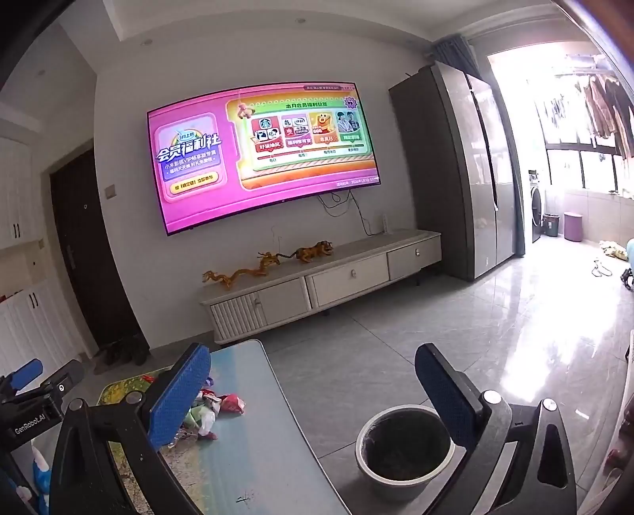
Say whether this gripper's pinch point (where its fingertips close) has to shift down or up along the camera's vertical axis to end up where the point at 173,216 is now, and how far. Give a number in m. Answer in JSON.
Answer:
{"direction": "up", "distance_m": 0.401}

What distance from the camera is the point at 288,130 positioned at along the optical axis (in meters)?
1.372

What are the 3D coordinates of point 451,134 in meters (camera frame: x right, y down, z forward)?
(0.977, -0.994, 1.299)

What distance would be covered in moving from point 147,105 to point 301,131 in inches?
45.73

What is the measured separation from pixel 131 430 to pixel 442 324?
59.97 inches

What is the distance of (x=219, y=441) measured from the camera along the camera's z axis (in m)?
0.348

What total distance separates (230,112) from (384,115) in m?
1.205

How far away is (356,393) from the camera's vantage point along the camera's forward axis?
0.976 m

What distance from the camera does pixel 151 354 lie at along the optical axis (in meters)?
1.504

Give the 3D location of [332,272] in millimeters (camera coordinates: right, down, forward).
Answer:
(121, -19, 1485)

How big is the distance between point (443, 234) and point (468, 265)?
32.2 cm

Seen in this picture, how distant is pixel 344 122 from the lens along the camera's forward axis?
4.782 feet

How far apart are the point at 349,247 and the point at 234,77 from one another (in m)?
1.517

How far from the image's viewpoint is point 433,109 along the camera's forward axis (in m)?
1.326

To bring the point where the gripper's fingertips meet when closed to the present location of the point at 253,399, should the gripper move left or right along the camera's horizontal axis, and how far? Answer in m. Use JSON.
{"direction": "left", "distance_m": 0.125}

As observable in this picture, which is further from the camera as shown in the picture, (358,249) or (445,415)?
(358,249)

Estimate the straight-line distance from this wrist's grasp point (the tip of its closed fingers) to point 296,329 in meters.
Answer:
1.502

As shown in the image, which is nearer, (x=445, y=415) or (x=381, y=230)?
(x=445, y=415)

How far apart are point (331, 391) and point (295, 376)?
8.78 inches

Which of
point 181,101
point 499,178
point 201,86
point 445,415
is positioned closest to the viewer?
point 445,415

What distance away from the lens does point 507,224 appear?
1.472m

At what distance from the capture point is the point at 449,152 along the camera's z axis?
139.3cm

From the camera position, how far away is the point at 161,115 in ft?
3.500

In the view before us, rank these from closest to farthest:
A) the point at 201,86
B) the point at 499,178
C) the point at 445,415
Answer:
1. the point at 445,415
2. the point at 201,86
3. the point at 499,178

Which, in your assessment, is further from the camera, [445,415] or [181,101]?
[181,101]

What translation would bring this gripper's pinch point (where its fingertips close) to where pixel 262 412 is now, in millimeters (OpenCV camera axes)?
(-99, 231, 285)

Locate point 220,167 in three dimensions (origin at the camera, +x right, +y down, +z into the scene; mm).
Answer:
(-565, -658, 1310)
